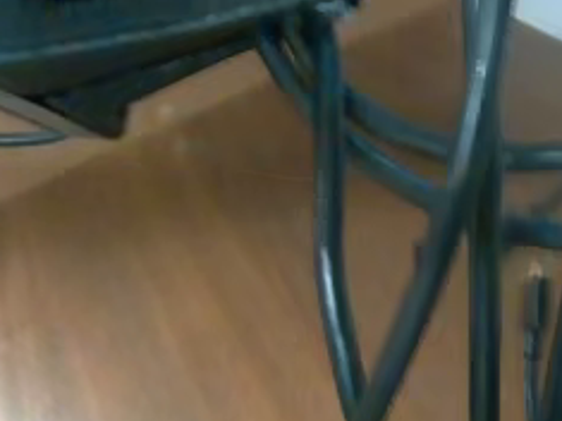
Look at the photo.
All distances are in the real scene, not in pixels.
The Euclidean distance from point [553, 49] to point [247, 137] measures 0.361 metres.
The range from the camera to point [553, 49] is 0.870 metres.
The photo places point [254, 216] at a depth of 0.778 metres.
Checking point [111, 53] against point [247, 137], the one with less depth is point [111, 53].
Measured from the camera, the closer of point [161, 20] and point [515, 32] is point [161, 20].
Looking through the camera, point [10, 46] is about 0.166 metres away.
